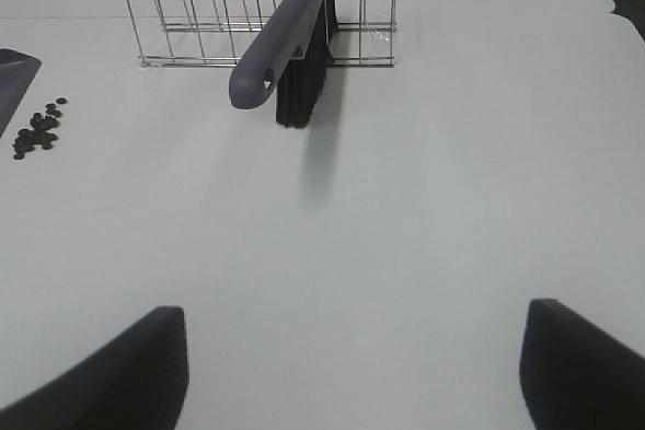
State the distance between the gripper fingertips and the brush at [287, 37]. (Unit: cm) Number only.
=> 37.8
